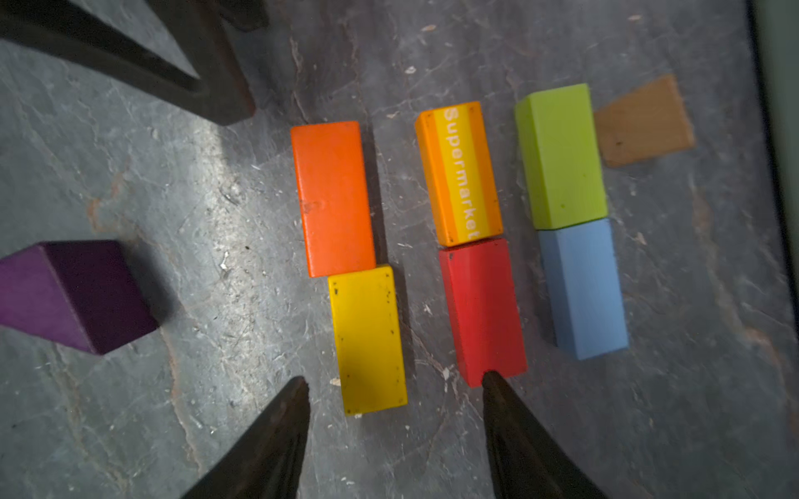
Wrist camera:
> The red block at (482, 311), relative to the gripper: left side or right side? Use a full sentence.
Relative to the end effector, the red block at (482, 311) falls on the right.
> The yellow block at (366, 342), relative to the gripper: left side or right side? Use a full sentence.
Relative to the end effector, the yellow block at (366, 342) falls on the left.
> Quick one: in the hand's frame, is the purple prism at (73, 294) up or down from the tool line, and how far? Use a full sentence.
In the end effector's frame, the vertical correction needed to align with the purple prism at (73, 294) is 1.1 inches up.
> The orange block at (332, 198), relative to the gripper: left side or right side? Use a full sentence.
Relative to the end effector, the orange block at (332, 198) falls on the left.
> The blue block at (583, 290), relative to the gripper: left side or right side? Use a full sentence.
Relative to the end effector, the blue block at (583, 290) falls on the right.
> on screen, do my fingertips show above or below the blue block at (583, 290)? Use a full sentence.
In the 2D image, the fingertips are below the blue block at (583, 290).
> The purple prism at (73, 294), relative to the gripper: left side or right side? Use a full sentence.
Relative to the end effector, the purple prism at (73, 294) falls on the left.
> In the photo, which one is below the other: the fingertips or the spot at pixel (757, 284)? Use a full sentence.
In the photo, the fingertips are below the spot at pixel (757, 284).
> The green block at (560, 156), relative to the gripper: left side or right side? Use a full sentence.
Relative to the end effector, the green block at (560, 156) falls on the right.
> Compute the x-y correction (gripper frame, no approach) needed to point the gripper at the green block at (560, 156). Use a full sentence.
To center the green block at (560, 156) on the tool axis, the gripper moves 3.0 inches right and 2.5 inches up.
